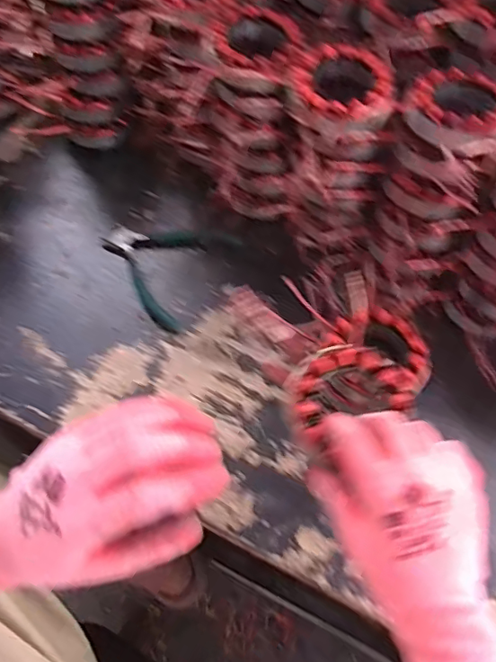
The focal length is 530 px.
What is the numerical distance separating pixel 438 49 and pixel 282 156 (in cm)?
17.1

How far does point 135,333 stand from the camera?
20.53 inches

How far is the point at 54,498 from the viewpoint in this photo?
276 mm

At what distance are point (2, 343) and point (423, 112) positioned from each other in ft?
1.414

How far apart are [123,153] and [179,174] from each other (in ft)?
0.231

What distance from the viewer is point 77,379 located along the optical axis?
0.496 m

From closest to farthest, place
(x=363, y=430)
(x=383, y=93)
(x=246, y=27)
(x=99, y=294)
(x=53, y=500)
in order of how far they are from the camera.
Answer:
1. (x=53, y=500)
2. (x=363, y=430)
3. (x=383, y=93)
4. (x=246, y=27)
5. (x=99, y=294)

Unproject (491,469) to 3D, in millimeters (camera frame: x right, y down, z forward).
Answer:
(208, 118, 451)

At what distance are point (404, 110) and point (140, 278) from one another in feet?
0.991

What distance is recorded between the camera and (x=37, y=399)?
1.591 feet

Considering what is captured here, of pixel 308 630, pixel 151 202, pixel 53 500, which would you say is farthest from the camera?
pixel 308 630

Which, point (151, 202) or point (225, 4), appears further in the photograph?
point (151, 202)

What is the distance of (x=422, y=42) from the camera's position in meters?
0.483

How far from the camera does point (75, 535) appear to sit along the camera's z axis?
267 mm

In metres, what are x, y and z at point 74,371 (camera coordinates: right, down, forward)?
(-0.164, 0.039, 0.498)

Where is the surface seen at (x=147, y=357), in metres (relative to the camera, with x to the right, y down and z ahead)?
(-0.097, 0.026, 0.509)

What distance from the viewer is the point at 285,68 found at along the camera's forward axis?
45.6 centimetres

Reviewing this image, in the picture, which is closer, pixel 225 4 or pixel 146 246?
pixel 225 4

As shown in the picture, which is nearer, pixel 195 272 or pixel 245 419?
pixel 245 419

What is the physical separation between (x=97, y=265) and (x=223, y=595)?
0.633 m

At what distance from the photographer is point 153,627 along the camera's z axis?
2.829 ft

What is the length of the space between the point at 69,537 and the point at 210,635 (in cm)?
72.7

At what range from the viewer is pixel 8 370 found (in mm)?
494
